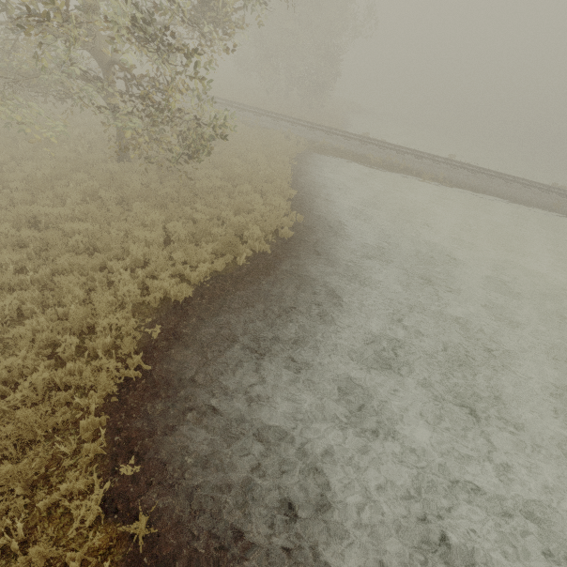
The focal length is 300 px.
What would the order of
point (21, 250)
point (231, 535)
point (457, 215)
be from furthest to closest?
point (457, 215)
point (21, 250)
point (231, 535)

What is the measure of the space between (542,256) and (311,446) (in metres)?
17.3

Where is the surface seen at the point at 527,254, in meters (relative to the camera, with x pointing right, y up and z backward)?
(12.74, 1.50, -15.53)

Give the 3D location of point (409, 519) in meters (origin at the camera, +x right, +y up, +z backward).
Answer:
(2.14, -3.99, -5.06)

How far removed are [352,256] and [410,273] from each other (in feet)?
7.49

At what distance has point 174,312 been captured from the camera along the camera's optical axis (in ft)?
24.0

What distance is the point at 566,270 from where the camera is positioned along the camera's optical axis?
1505 cm

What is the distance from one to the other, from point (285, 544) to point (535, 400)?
7.36 m

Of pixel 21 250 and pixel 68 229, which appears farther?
pixel 68 229

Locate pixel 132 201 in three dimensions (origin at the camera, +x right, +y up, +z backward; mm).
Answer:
(-5279, 2887, -10608)

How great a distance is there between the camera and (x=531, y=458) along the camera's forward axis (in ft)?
21.1

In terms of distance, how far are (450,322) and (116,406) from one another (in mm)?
9241

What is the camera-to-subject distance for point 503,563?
16.0 feet

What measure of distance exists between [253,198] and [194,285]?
5.43 meters

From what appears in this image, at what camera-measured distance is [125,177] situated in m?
11.0

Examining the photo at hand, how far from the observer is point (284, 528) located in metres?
4.59

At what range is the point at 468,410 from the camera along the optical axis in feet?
23.1

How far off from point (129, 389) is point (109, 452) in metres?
1.11

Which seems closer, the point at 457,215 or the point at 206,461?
the point at 206,461

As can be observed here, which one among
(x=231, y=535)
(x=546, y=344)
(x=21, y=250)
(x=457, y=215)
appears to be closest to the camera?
(x=231, y=535)

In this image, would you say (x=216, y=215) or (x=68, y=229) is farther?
(x=216, y=215)

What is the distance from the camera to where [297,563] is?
4304 mm

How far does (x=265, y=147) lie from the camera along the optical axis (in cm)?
1781
